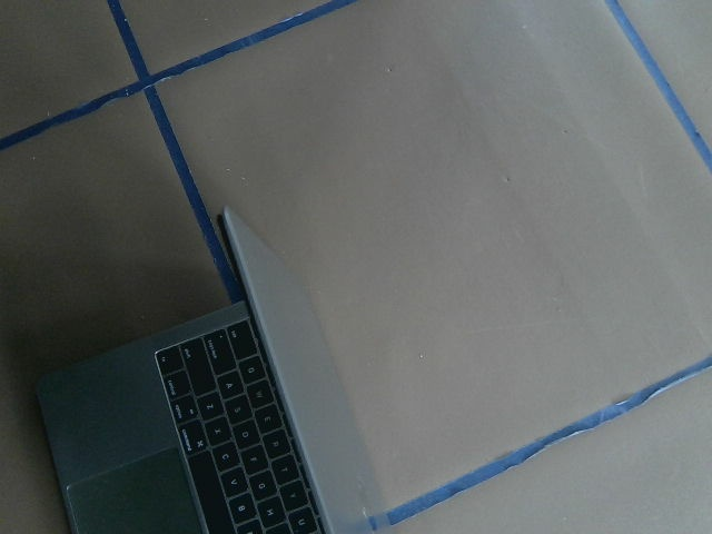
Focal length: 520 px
Looking at pixel (117, 452) and pixel (418, 38), the one further back is pixel (418, 38).
The depth of pixel (541, 134) is 429 millimetres.
The range from the camera to pixel (523, 140) is 428 millimetres.
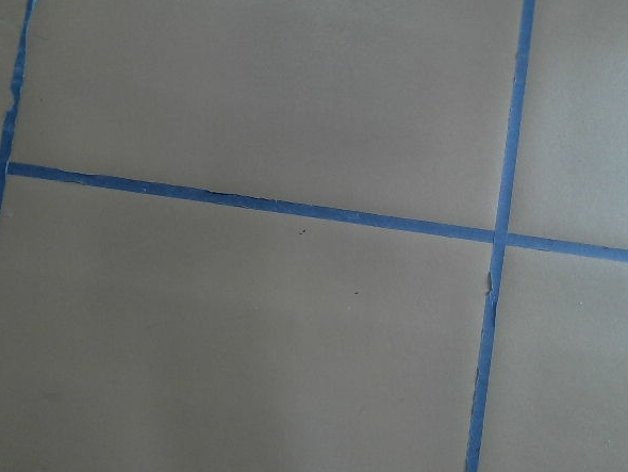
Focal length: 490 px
The depth of pixel (412, 295) is 393 millimetres.
The range from the camera to pixel (577, 455) is 390 millimetres.
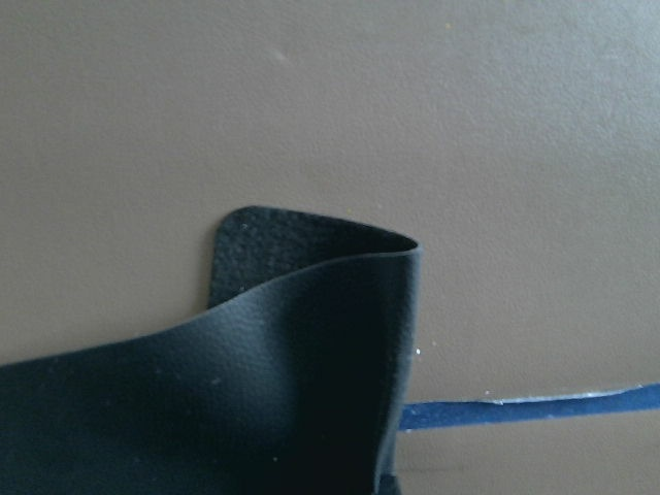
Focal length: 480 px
The depth of pixel (440, 163) is 136 millimetres.
The range from the camera to pixel (192, 168) is 128 millimetres.
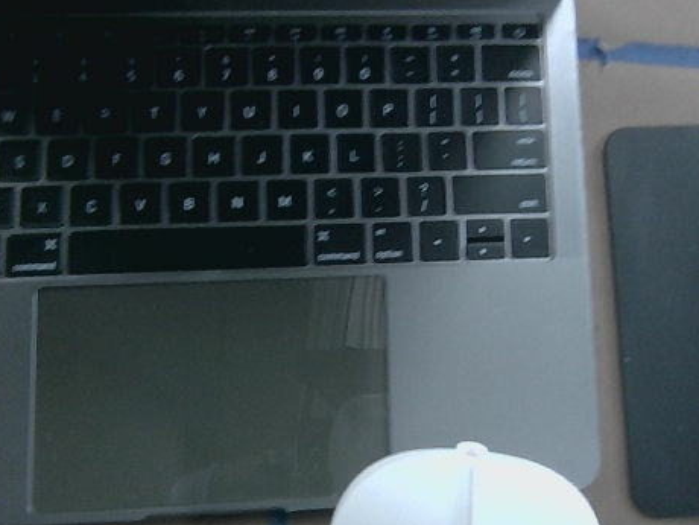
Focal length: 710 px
The depth of pixel (246, 498) is 277 millimetres.
The range from the camera to pixel (178, 423) is 281 millimetres.
